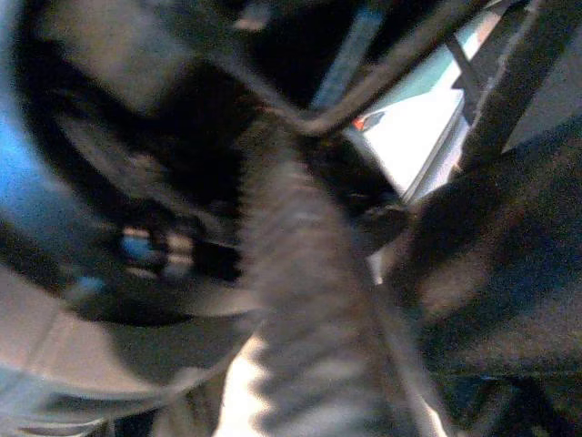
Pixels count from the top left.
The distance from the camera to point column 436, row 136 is 0.896 meters.
